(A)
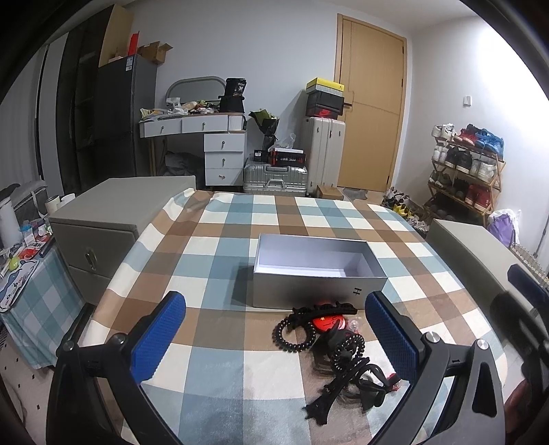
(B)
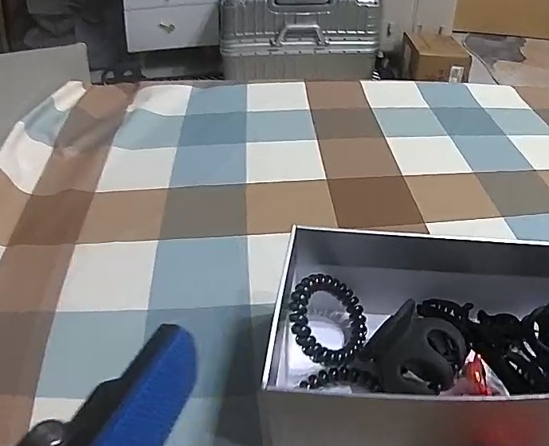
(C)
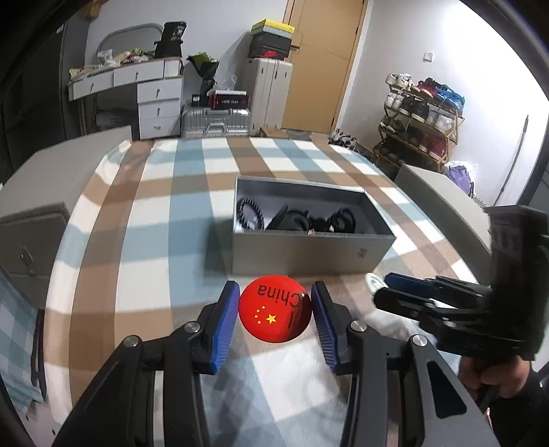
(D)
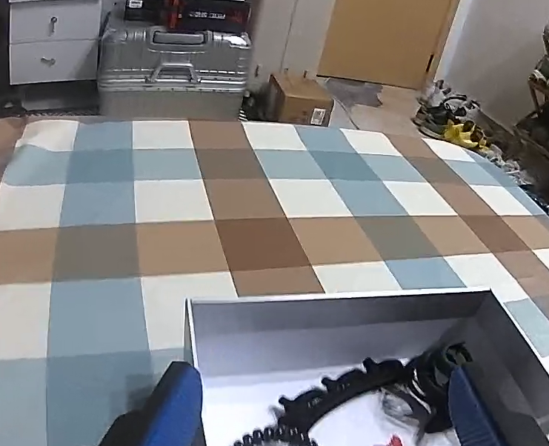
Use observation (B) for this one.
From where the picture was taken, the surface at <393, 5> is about 1.50m away.
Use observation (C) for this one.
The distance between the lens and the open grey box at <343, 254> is 0.22m.
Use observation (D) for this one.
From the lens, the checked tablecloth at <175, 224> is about 0.36m away.
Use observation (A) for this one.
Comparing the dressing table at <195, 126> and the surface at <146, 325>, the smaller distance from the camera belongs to the surface at <146, 325>.
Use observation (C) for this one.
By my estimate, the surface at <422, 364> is 0.05m from the camera.
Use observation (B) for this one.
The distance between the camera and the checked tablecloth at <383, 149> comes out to 0.43m.
